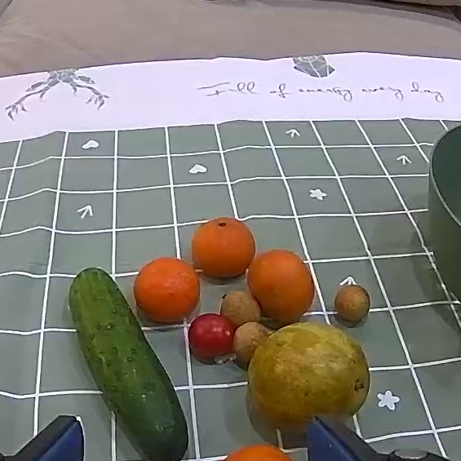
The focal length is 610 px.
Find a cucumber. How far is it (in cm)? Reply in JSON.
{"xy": [128, 365], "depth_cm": 33.8}
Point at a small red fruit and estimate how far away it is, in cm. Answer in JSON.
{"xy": [210, 336], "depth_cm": 37.1}
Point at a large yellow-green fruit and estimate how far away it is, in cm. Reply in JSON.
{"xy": [308, 375], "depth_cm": 30.5}
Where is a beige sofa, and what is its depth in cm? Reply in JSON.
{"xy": [273, 8], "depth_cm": 77.1}
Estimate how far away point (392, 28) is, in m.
0.748
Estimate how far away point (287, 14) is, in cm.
75.9
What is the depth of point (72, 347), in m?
0.390
